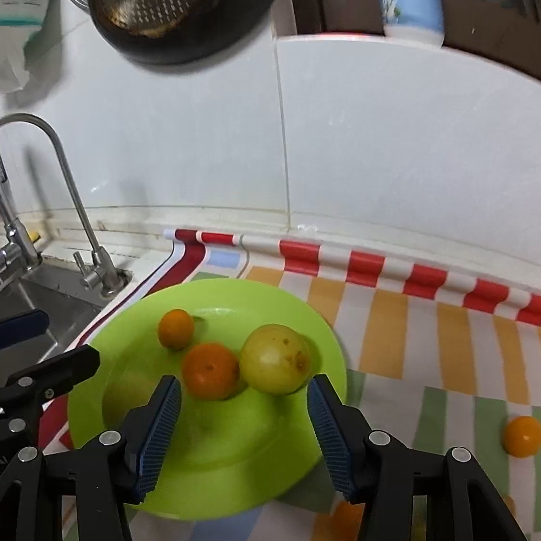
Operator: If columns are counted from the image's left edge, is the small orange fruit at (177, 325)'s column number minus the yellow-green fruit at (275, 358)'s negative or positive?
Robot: negative
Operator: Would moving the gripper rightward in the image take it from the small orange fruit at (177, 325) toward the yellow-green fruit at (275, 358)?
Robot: yes
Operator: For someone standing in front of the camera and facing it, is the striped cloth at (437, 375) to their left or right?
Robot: left
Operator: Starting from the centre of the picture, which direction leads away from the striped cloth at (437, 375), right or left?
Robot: left
